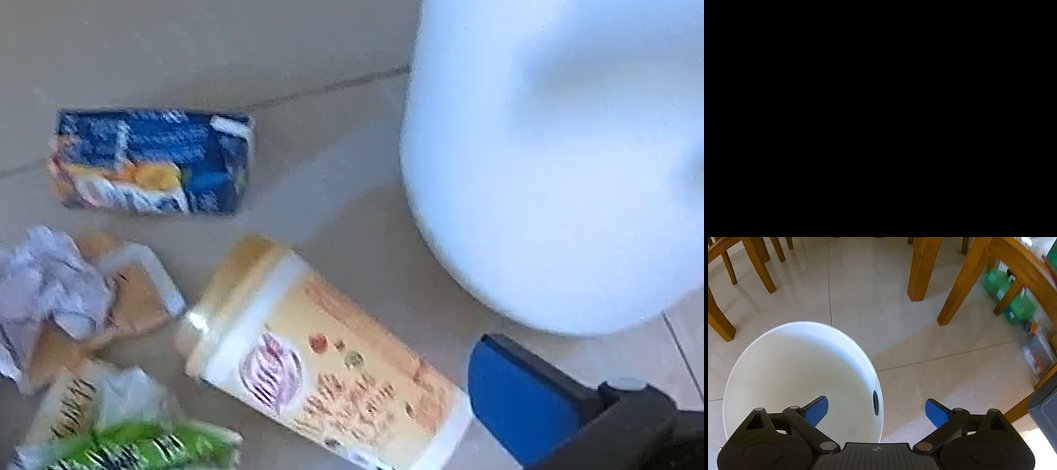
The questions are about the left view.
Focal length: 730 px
the blue carton at column 154, row 162 width (real): 57 millimetres
the blue carton at column 154, row 162 actual length: 106 millimetres
which farther the white bin at column 664, row 55 or the blue carton at column 154, row 162: The blue carton
the blue carton at column 154, row 162 ↔ the yellow paper cup at column 321, row 361 distance: 144 millimetres
